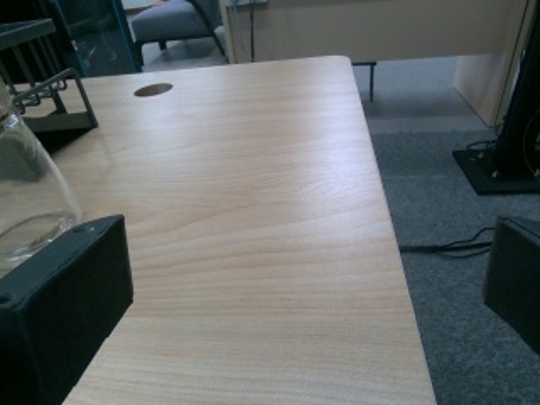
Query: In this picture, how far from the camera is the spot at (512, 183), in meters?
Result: It's 1.244 meters away.
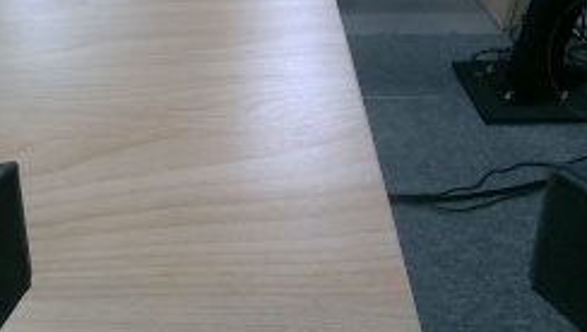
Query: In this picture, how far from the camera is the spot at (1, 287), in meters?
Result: It's 0.080 meters away.
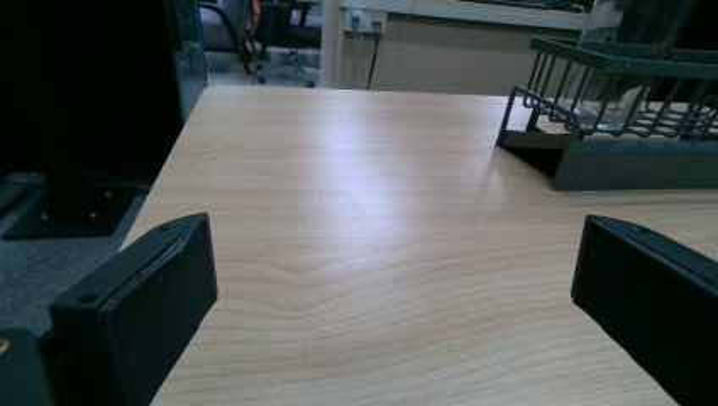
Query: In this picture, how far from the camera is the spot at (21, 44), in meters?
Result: It's 0.929 meters away.
